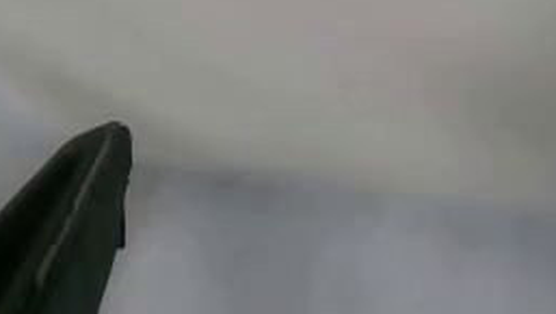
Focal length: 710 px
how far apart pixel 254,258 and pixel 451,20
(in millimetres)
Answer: 668 millimetres
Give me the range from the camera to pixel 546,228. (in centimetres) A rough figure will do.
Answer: 72 centimetres
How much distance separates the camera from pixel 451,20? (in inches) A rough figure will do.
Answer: 12 inches
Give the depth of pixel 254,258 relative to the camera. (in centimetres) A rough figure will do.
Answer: 93 centimetres
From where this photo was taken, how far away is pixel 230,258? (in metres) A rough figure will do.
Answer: 0.96 metres
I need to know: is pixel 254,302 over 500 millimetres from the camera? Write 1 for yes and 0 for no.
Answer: 1
